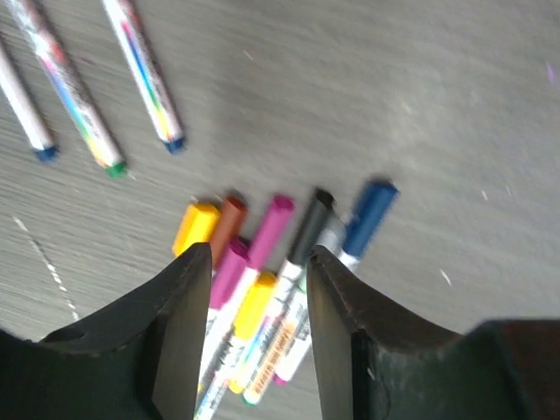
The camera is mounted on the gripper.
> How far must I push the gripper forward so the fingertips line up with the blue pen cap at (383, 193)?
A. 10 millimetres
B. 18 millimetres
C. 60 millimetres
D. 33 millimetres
C
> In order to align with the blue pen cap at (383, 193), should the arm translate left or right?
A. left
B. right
B
